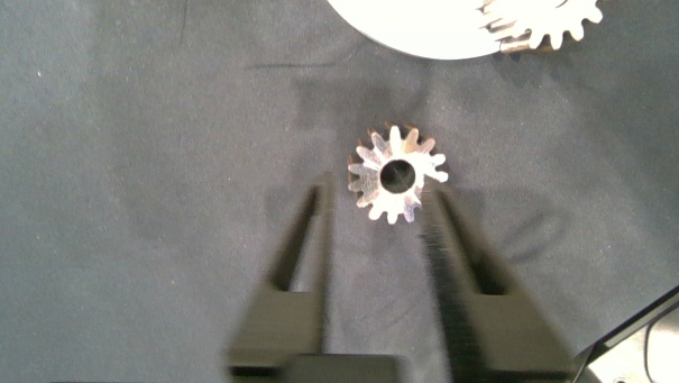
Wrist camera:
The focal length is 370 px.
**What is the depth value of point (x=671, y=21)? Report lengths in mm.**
166 mm

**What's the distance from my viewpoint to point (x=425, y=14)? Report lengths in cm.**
15.6 cm

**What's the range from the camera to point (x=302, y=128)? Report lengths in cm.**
17.6 cm

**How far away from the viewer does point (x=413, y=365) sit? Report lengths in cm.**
21.4 cm

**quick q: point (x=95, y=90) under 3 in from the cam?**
no

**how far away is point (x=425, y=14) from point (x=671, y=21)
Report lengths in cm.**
11.7 cm

